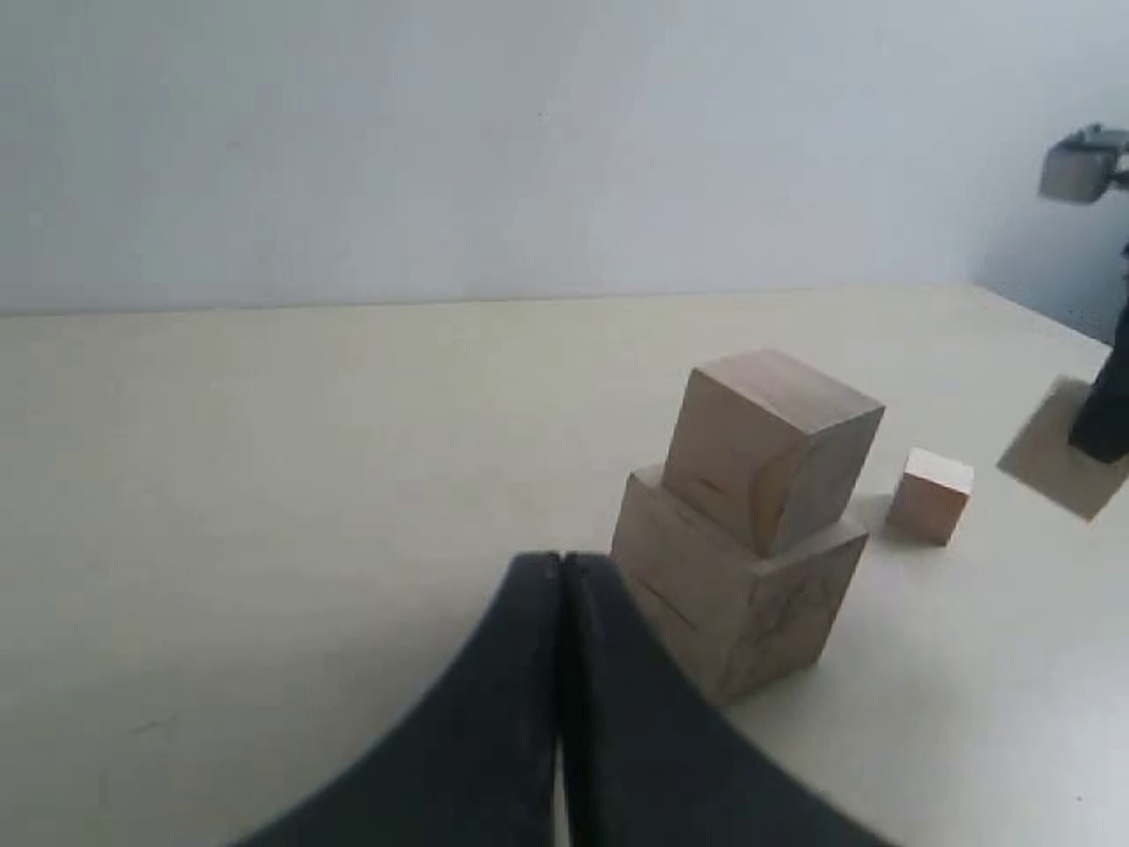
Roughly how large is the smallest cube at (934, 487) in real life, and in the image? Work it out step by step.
True span ≈ 5.1 cm
Opposite edges: (917, 535), (945, 459)
Span in pixels = √((945 - 917)² + (535 - 459)²) = 81 px
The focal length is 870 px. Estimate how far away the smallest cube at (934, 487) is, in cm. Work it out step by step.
Distance from the camera = focal length × true span / span in pixels = 870 × 5.1 / 81 = 54.8 cm
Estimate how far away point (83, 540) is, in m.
0.42
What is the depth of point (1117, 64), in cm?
101.2
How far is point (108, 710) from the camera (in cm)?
34.0
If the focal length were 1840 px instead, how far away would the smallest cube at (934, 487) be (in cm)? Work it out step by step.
Distance from the camera = focal length × true span / span in pixels = 1840 × 5.1 / 81 = 115.9 cm
